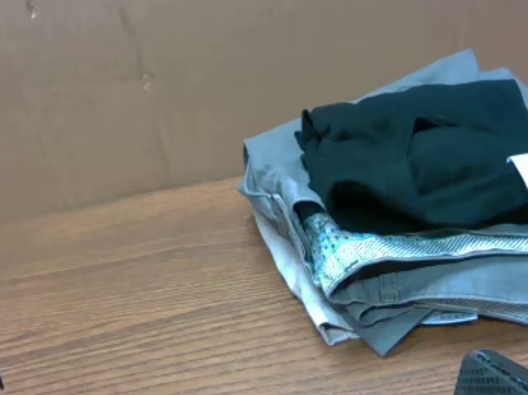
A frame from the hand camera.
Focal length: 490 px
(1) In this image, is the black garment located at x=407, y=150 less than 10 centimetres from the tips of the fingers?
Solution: No
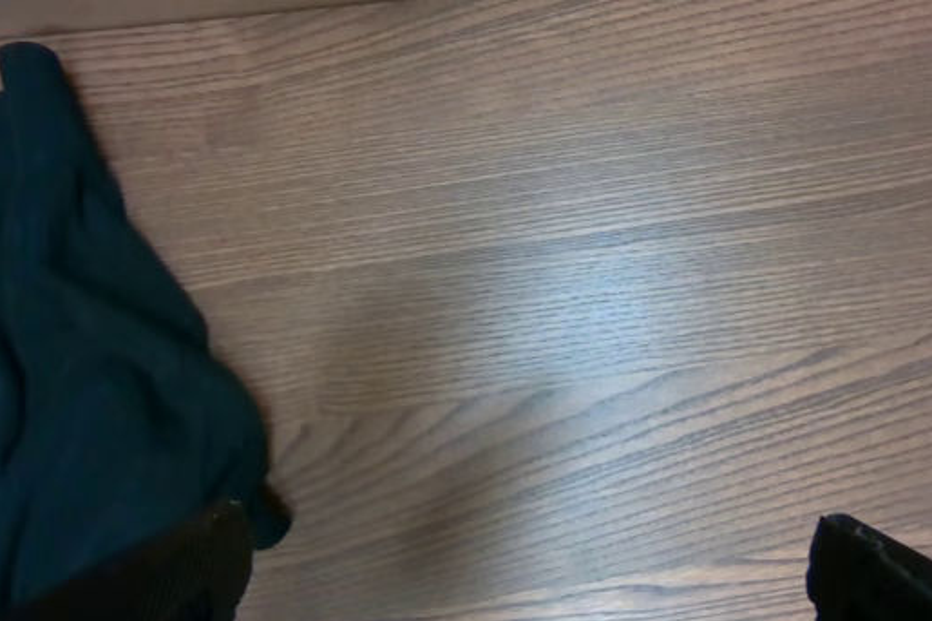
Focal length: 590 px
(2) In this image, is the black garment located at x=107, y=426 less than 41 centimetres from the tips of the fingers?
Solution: Yes
